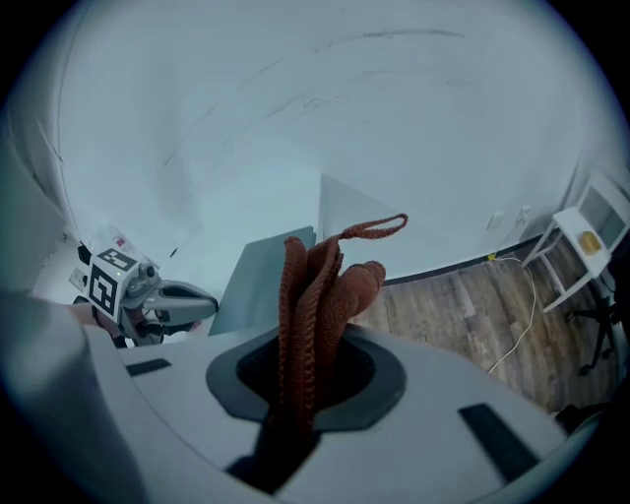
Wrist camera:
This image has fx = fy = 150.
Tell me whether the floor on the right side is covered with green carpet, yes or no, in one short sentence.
No, the floor there has a wood-plank look.
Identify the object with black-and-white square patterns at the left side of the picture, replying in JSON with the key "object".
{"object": "cube with black-and-white fiducial markers"}
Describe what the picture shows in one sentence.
A fisheye wrist-camera view shows a gripper with a reddish-brown knitted cloth item with a loop in front of a white wall, with a wood-look floor and white furniture to the right and a marker cube to the left.
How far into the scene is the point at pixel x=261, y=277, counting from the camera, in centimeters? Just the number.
21.4
